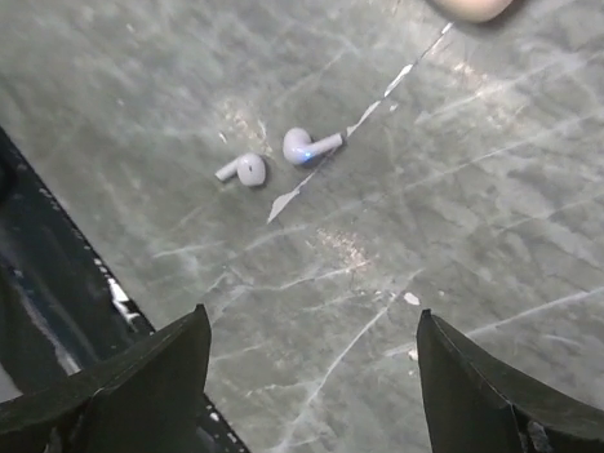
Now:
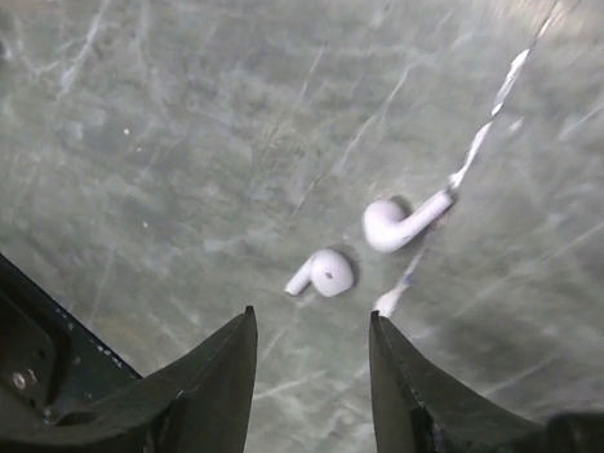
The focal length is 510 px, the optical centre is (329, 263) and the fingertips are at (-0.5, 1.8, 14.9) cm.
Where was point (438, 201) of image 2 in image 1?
[335, 138]
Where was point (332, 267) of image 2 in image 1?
[254, 163]
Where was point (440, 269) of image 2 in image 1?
[323, 186]
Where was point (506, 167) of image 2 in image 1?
[381, 131]
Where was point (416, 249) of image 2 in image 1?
[312, 169]
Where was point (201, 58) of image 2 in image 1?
out of view
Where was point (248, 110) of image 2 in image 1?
[229, 43]
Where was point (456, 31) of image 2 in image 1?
[376, 39]
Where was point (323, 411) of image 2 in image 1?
[213, 271]
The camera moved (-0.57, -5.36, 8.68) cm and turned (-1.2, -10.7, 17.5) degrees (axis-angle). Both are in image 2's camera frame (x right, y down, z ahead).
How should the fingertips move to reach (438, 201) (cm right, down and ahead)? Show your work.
Match in image 1: (335, 138)
Lens distortion: small
Without the rotation = (335, 138) rotated by (1.2, 10.7, -17.5) degrees = (390, 115)
Shift in y = 115 - 201 = -86 px
Pixels from centre = 115 - 263 = -148 px
Depth = (focal length * move down - pixels from centre * move ahead) / shift = (510 * (-5.36) - (-148) * 8.68) / (-86) = (-2733.6 - (-1284.64)) / (-86) = -1448.96 / (-86) = 16.8 cm
Right of the camera = (x - centre x) * depth / focal length = (438 - 329) * 16.8 / 510 = 3.6 cm
Down from the camera = (y - centre y) * depth / focal length = (201 - 263) * 16.8 / 510 = -2.0 cm
Offset = (right, down, depth) - fingertips = (3.6, -2.0, 16.8) - (-0.5, 1.8, 14.9) = (4.1, -3.8, 1.9) cm
Between the fingers? no
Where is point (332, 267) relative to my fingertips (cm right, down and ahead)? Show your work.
Match in image 1: (254, 163)
Lens distortion: small
Without the rotation = (254, 163) rotated by (1.2, 10.7, -17.5) degrees = (320, 166)
Shift in y = 166 - 267 = -101 px
Pixels from centre = 166 - 263 = -97 px
Depth = (focal length * move down - pixels from centre * move ahead) / shift = (510 * (-5.36) - (-97) * 8.68) / (-101) = (-2733.6 - (-841.96)) / (-101) = -1891.64 / (-101) = 18.7 cm
Right of the camera = (x - centre x) * depth / focal length = (332 - 329) * 18.7 / 510 = 0.1 cm
Down from the camera = (y - centre y) * depth / focal length = (267 - 263) * 18.7 / 510 = 0.1 cm
Offset = (right, down, depth) - fingertips = (0.1, 0.1, 18.7) - (-0.5, 1.8, 14.9) = (0.6, -1.7, 3.8) cm
Between the fingers? no
